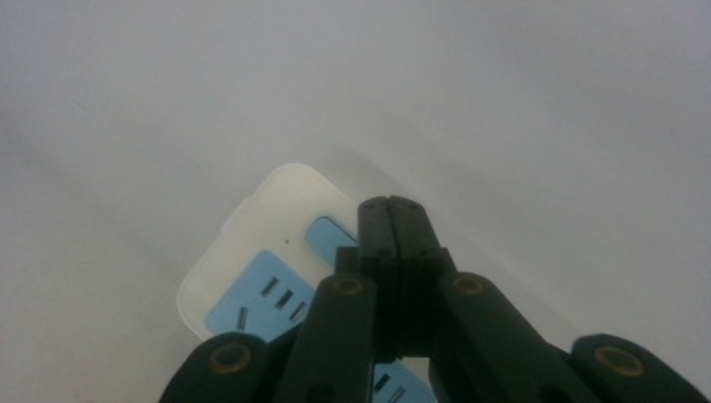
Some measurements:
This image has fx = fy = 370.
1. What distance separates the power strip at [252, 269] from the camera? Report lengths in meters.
Roughly 0.126 meters.
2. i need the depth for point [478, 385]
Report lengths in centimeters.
Roughly 5.4 centimeters.
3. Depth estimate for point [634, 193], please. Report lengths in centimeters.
Roughly 14.7 centimeters.
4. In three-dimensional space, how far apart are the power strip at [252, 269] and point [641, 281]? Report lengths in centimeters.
Roughly 15.2 centimeters.
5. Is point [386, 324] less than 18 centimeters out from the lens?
Yes.
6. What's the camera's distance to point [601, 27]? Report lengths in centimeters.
Roughly 15.1 centimeters.
